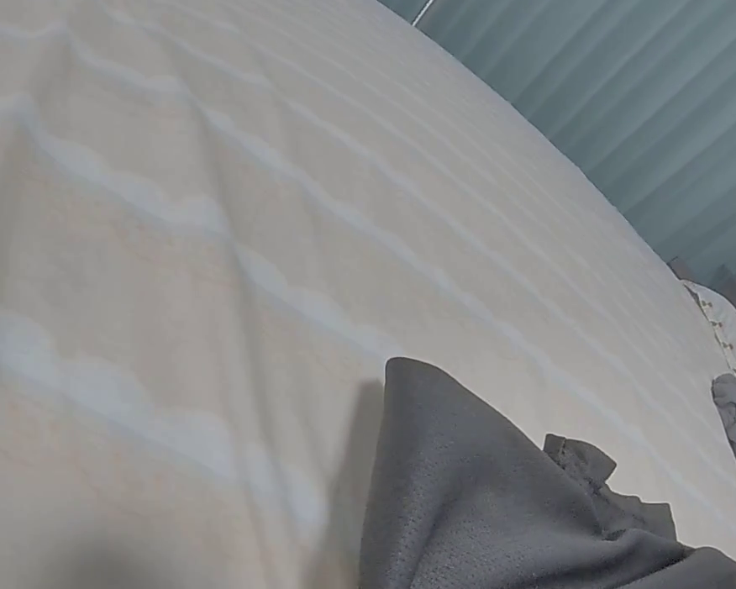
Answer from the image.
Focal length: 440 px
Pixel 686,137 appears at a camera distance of 135.4 cm.
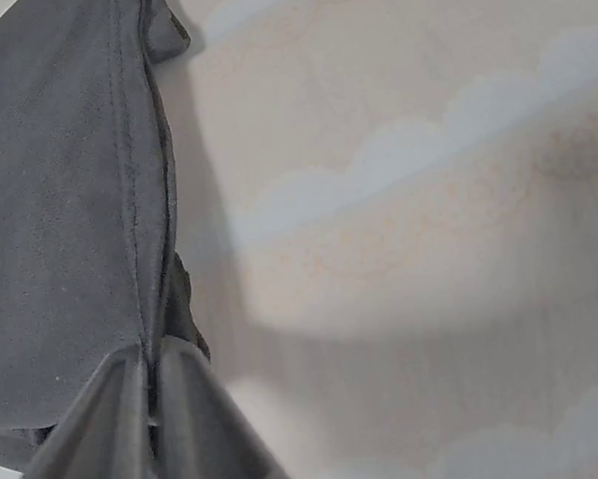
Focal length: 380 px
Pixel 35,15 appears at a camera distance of 13.3 cm.
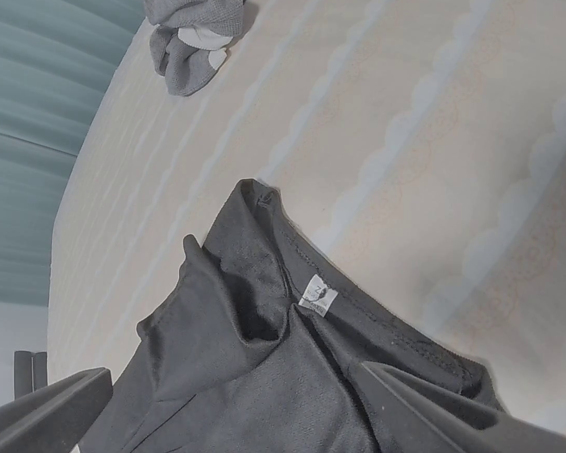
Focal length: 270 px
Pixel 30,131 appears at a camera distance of 104.1 cm.
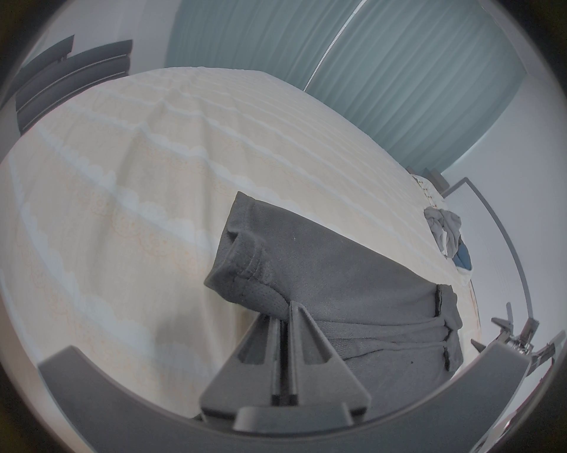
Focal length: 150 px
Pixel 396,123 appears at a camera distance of 104.8 cm.
